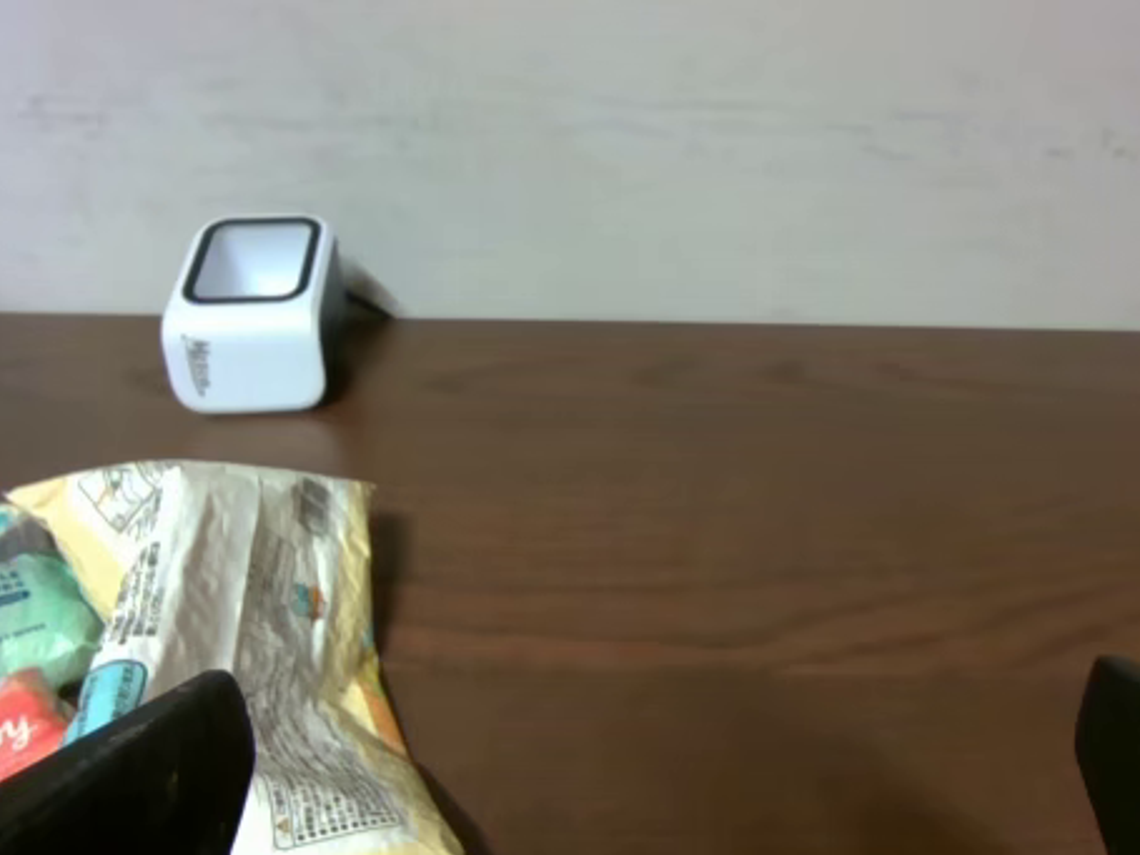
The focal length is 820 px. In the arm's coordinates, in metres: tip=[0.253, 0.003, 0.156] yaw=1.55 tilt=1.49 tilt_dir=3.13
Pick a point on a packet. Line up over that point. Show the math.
Packet: pixel (221, 547)
Where the gripper would land: below the picture
Offset right in the picture ≈ -0.142 m
Offset up in the picture ≈ 0.148 m
Picture right, in the arm's axes = (cos(yaw), sin(yaw)) = (cos(1.55), sin(1.55)) = (0.021, 1.000)
Picture up, in the arm's axes = (-sin(yaw), cos(yaw)) = (-1.000, 0.021)
Move = offset right × picture right + offset up × picture up = -0.142 × (0.021, 1.000) + 0.148 × (-1.000, 0.021) = (-0.151, -0.139) m
Target = tip + move = (0.253, 0.003) + (-0.151, -0.139) = (0.102, -0.136) m
Distance to move = √((-0.151)² + (-0.139)²) = 0.205 m
Lined up to begin with (within 0.02 m)? 0.205 ≥ 0.02, so no
